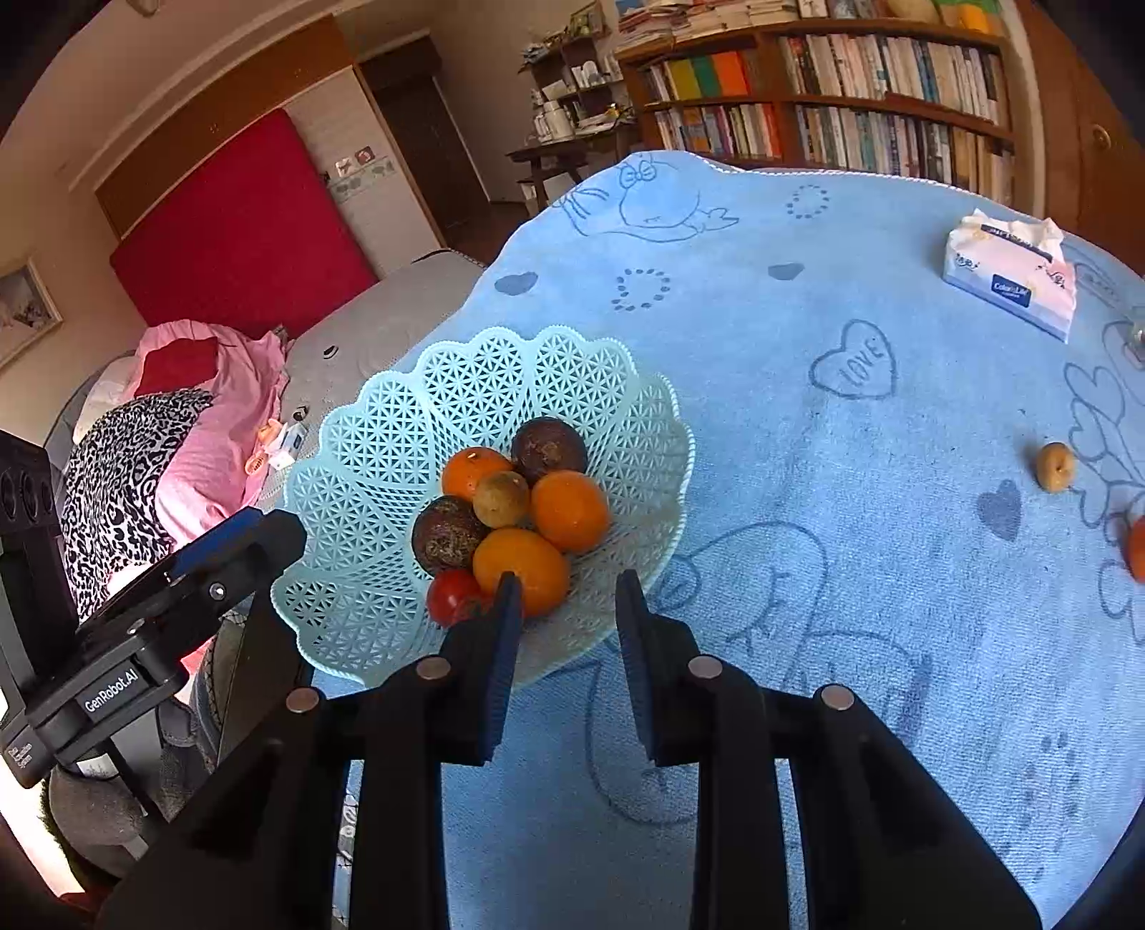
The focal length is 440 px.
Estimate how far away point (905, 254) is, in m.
0.27
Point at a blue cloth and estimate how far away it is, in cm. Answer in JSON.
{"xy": [872, 537], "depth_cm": 16.4}
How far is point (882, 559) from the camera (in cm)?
15.7
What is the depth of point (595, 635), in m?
0.14
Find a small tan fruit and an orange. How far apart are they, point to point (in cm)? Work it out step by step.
Small tan fruit: at (502, 492), depth ≈ 19.6 cm
Orange: at (514, 550), depth ≈ 18.4 cm
Difference in the image plane ≈ 2.5 cm
Depth difference = 19.6 − 18.4 = 1.2 cm
Distance = √(difference in the image plane² + depth difference²) = √(2.5² + 1.2²) = 2.8 cm
